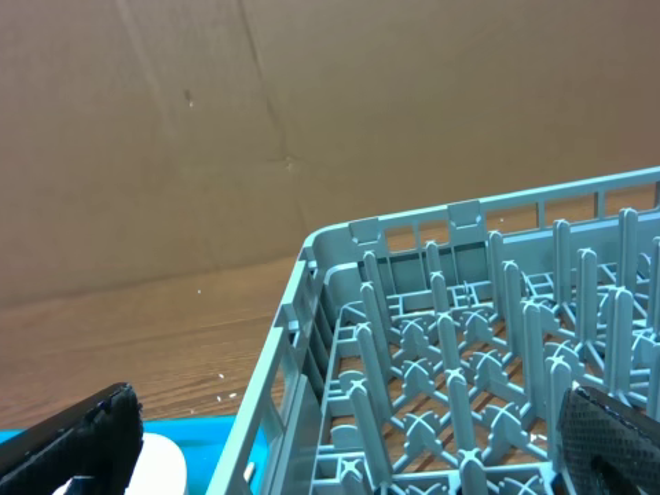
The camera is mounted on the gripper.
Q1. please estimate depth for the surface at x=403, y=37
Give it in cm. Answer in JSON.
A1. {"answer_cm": 52.1}

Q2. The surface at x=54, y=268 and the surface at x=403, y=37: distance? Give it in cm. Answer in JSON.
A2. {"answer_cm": 62.8}

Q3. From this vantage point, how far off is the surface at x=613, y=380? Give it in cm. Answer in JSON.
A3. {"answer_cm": 27.9}

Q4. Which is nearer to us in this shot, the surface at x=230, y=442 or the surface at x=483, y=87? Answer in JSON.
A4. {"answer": "surface at x=230, y=442"}

